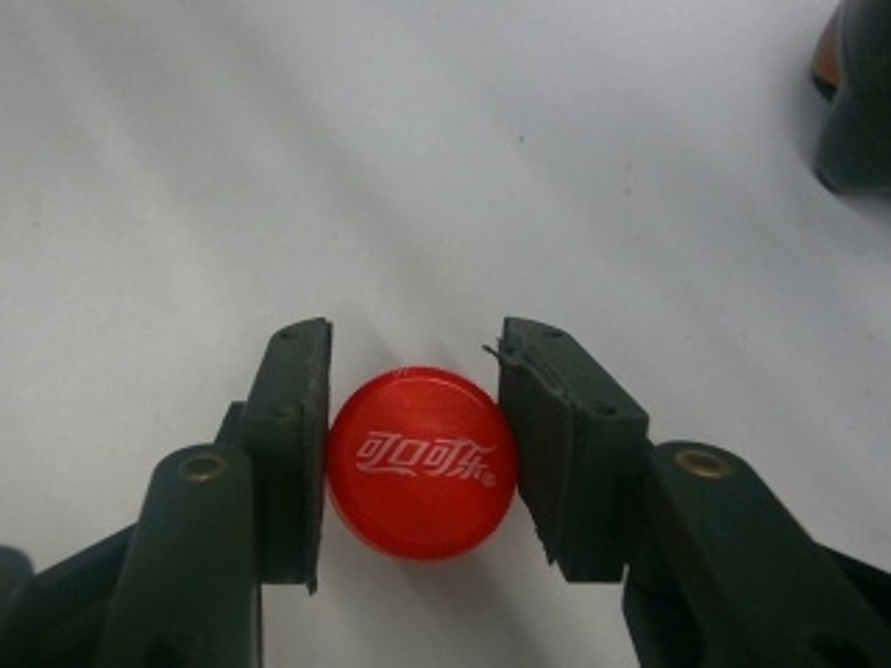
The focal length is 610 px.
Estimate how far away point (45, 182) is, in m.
0.14
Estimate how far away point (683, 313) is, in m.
0.12
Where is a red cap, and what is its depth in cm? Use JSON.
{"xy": [421, 466], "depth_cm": 7.9}
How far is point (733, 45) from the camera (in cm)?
13.9
